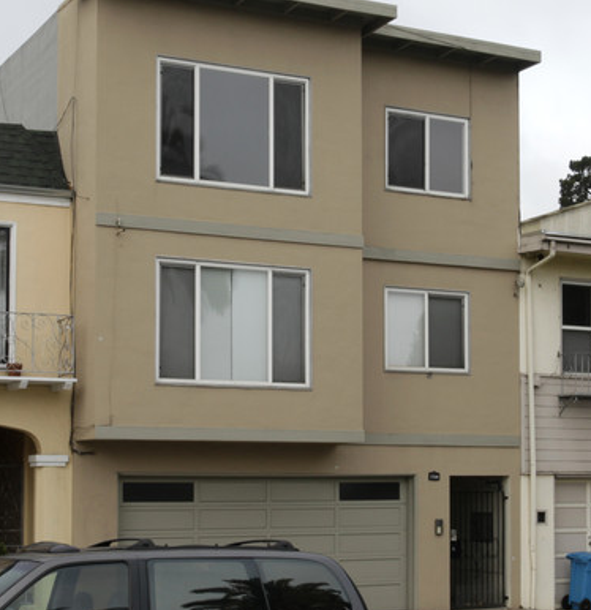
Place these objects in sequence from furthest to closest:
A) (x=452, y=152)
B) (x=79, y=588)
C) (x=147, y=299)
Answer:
(x=452, y=152) > (x=147, y=299) > (x=79, y=588)

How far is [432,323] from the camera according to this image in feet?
68.2

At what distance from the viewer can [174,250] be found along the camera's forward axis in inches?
717

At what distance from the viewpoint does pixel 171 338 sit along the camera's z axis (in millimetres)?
18150

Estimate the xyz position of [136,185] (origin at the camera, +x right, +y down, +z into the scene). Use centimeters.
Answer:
(-207, -155, 1805)

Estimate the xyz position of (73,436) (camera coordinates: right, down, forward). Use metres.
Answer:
(-2.88, 1.71, 17.93)

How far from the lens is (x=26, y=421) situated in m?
17.7

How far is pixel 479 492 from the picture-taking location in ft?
70.3

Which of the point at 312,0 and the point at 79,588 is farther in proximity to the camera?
the point at 312,0

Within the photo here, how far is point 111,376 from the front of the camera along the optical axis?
1762 centimetres

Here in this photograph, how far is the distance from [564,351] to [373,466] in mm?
3857

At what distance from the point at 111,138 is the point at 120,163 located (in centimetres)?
35

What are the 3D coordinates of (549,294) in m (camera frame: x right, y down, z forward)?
(3.95, -0.16, 21.61)

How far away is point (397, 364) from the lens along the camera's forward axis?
67.0 feet

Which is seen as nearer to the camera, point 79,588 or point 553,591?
point 79,588

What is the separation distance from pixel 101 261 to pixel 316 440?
149 inches

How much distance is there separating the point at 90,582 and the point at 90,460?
855 cm

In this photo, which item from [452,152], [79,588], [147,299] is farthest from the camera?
[452,152]

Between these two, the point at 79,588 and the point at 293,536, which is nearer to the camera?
the point at 79,588

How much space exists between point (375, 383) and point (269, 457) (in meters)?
2.00

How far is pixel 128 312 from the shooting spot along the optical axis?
1781 cm

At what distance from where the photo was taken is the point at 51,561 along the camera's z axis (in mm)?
9423

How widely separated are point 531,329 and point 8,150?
831cm
